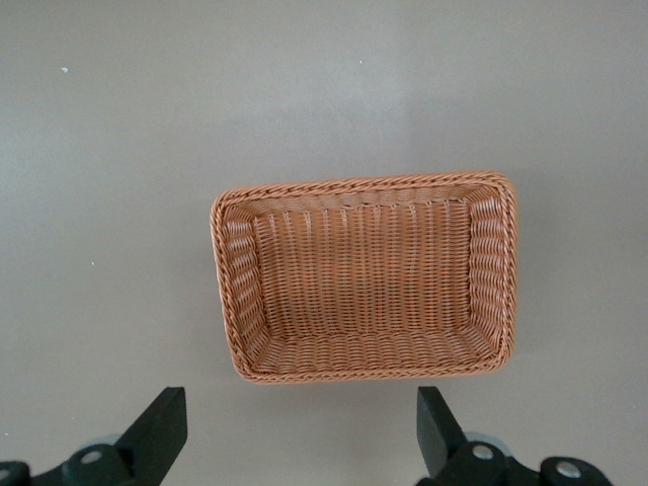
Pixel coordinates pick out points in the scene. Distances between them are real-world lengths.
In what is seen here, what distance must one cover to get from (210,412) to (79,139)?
1.310ft

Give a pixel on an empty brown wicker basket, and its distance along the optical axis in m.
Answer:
(234,304), 0.468 m

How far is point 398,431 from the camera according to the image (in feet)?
1.776

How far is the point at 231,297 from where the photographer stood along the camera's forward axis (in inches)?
18.13

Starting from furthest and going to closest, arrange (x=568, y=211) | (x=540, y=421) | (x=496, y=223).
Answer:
1. (x=540, y=421)
2. (x=568, y=211)
3. (x=496, y=223)

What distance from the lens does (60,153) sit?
0.489 meters

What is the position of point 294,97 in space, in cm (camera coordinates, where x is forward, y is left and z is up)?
(46.5, 3.9, 17.8)

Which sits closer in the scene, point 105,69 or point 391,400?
point 105,69

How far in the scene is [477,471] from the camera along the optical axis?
0.315ft

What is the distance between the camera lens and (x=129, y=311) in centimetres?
52.5

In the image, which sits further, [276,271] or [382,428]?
[382,428]

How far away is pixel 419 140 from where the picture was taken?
469mm

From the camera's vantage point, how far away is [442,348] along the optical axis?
487 mm

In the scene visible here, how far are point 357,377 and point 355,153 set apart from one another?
0.883 ft

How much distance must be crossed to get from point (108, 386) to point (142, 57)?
439 millimetres

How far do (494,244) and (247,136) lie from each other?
0.319m

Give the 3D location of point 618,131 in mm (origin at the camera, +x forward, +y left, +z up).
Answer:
(457, -342, 137)

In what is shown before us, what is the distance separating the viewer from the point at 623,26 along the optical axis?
0.436m
